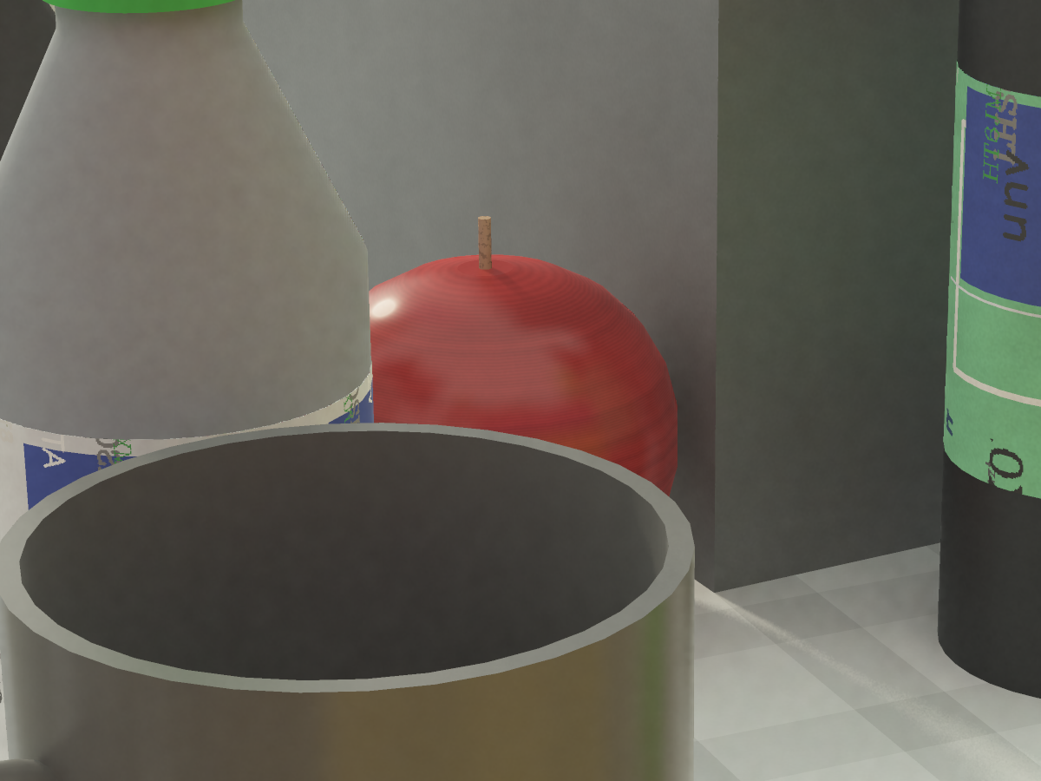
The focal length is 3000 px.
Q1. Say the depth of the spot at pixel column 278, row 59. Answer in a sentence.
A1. The depth is 77.9 centimetres.

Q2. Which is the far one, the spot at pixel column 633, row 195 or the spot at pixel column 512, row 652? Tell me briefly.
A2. The spot at pixel column 633, row 195, by depth.

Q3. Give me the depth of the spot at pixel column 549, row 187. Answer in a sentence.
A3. The spot at pixel column 549, row 187 sits about 64.9 centimetres away.

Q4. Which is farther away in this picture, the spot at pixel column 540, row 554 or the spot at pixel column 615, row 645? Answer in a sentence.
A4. It's the spot at pixel column 540, row 554.

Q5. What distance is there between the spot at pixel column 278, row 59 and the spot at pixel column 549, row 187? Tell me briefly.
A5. 15.3 centimetres or so.

